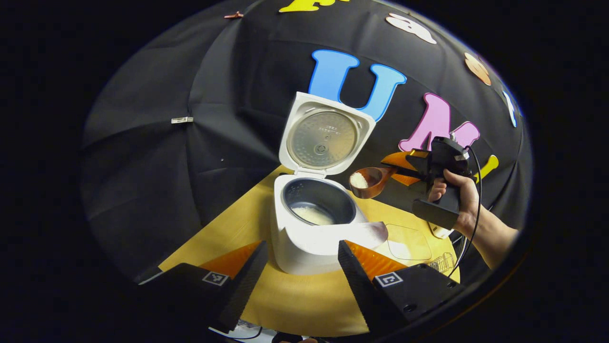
<question>I want the one farther from the camera, the spot at pixel (387, 209) or the spot at pixel (229, 220).</question>
<answer>the spot at pixel (387, 209)</answer>
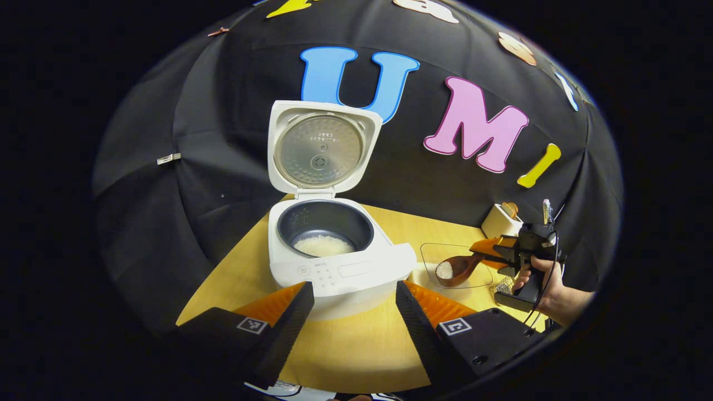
<question>I want the one farther from the camera, the spot at pixel (240, 294) or the spot at pixel (471, 242).</question>
<answer>the spot at pixel (471, 242)</answer>
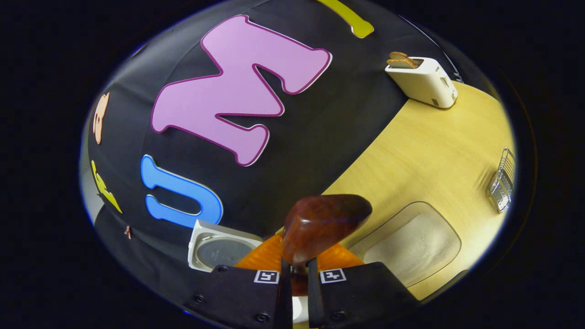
<question>I want the one farther from the camera, the spot at pixel (318, 268) or the spot at pixel (193, 80).</question>
<answer>the spot at pixel (193, 80)</answer>
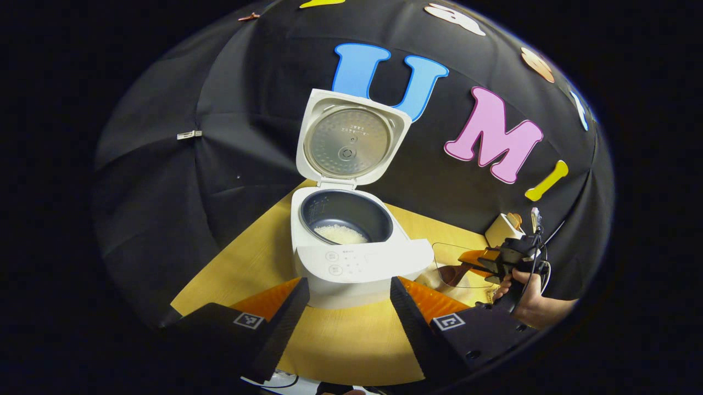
<question>I want the one farther from the camera, the spot at pixel (274, 248) or the spot at pixel (307, 233).</question>
<answer>the spot at pixel (274, 248)</answer>
